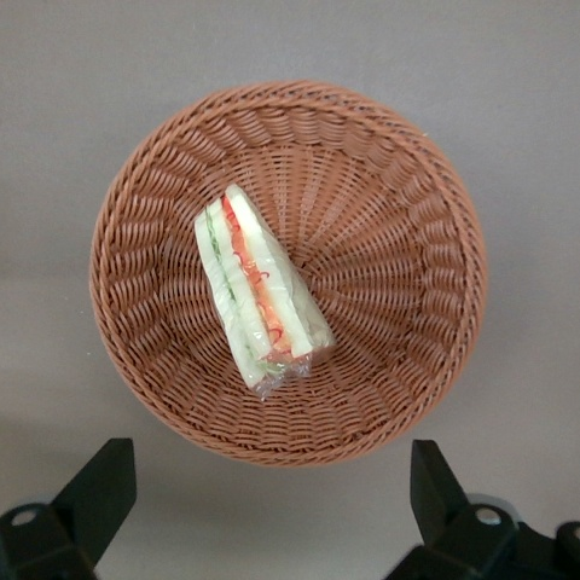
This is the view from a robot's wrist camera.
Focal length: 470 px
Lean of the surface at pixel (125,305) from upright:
30°
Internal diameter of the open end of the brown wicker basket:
0.272m
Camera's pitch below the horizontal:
76°
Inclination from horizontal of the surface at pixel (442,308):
64°
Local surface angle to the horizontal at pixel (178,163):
61°
